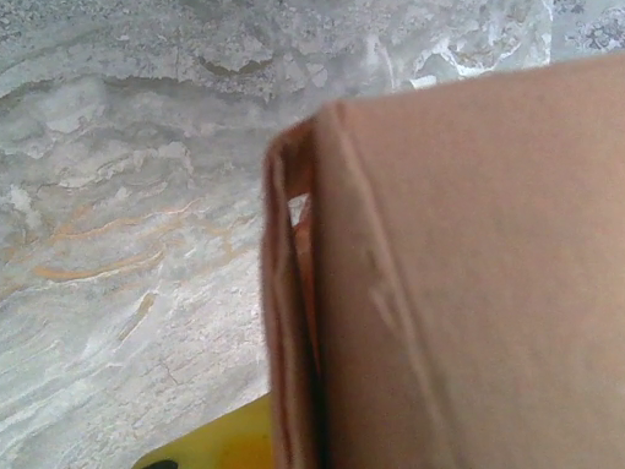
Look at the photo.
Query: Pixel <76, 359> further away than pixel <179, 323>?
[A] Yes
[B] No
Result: B
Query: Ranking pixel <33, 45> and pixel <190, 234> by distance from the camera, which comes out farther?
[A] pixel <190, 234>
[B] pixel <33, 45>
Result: A
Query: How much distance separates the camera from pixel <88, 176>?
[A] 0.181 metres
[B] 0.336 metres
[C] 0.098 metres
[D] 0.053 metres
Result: A
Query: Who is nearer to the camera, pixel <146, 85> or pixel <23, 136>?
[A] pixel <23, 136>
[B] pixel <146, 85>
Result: A
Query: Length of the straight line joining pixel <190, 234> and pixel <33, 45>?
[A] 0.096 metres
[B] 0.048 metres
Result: A
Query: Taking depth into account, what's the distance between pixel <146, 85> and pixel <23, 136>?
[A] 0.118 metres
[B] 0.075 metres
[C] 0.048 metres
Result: C
